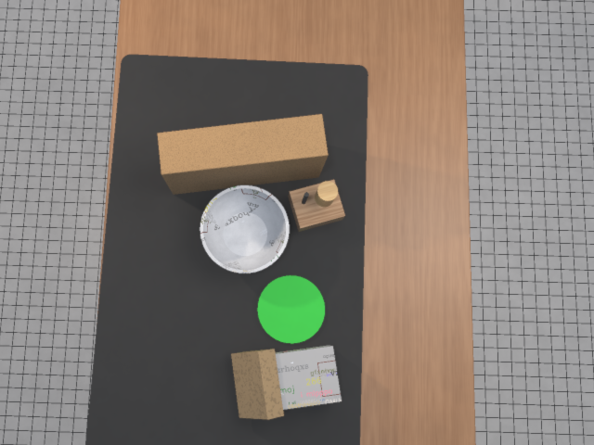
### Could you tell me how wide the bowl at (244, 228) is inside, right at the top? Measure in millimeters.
around 122 millimetres

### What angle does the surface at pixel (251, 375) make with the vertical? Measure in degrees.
around 35 deg

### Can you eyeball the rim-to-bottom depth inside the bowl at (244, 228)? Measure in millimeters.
around 51 millimetres

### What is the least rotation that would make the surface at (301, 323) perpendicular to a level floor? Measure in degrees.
around 90 deg

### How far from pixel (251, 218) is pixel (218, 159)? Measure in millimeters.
around 147 millimetres

